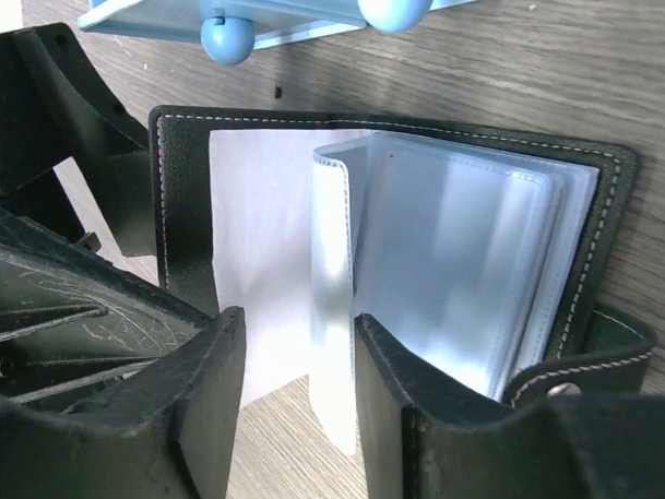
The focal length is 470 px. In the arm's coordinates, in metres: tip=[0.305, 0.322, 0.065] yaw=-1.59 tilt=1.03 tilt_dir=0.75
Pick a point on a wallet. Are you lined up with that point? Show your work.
Wallet: at (431, 224)
Where the gripper would land if lowered vertically: (332, 307)
Offset right in the picture ≈ 0.024 m
Offset up in the picture ≈ 0.029 m
Picture right, in the arm's axes = (cos(yaw), sin(yaw)) = (cos(-1.59), sin(-1.59)) = (-0.019, -1.000)
Picture up, in the arm's axes = (-sin(yaw), cos(yaw)) = (1.000, -0.019)
Move = offset right * picture right + offset up * picture up = 0.024 * (-0.019, -1.000) + 0.029 * (1.000, -0.019) = (0.029, -0.025) m
New position = tip + move = (0.305, 0.322) + (0.029, -0.025) = (0.334, 0.297) m
Distance to move = sqrt(0.029^2 + (-0.025)^2) = 0.038 m
Lined up (within 0.02 m)? 0.038 >= 0.02, so no
